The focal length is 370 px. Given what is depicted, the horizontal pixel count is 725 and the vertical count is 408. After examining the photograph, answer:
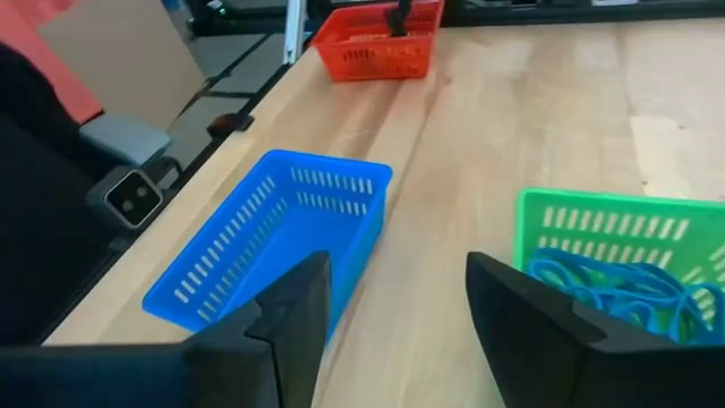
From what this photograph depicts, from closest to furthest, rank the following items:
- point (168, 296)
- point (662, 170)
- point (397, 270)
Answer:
point (168, 296) → point (397, 270) → point (662, 170)

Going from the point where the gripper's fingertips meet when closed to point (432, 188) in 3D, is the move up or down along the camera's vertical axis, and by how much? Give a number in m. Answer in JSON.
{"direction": "up", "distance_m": 0.031}

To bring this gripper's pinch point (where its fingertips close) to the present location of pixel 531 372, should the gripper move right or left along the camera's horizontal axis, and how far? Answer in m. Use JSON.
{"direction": "right", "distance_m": 0.023}

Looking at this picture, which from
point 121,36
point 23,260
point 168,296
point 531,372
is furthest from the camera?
point 121,36

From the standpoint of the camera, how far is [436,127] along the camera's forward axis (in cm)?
38.3

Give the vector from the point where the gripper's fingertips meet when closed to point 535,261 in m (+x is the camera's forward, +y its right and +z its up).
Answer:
(0.108, 0.092, -0.016)

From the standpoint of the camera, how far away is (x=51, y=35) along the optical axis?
1579 millimetres

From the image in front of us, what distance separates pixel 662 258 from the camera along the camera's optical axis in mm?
224

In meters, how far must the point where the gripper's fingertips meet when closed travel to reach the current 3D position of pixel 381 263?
0.171

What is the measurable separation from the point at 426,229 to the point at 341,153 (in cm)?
13.5

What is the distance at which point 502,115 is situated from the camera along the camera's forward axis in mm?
377

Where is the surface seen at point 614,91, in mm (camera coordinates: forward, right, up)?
(372, 258, 115)

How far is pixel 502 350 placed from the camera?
3.28 inches

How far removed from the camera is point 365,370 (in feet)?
0.741

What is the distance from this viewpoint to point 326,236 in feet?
0.986

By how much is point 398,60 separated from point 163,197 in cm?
30.6

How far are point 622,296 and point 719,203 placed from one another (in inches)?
2.89

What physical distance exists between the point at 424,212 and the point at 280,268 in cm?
12.5

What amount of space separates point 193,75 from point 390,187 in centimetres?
251.8

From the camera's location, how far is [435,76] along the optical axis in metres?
0.453

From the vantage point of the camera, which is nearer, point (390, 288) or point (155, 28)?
point (390, 288)

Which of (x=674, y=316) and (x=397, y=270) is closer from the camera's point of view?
(x=674, y=316)

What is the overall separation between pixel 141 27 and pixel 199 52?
0.801m

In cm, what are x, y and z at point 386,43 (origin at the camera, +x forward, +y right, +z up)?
(43.0, 2.8, 18.8)

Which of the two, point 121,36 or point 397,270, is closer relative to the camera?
point 397,270

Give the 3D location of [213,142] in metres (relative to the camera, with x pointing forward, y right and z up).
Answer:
(0.437, -0.179, 0.073)

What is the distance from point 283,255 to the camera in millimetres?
296
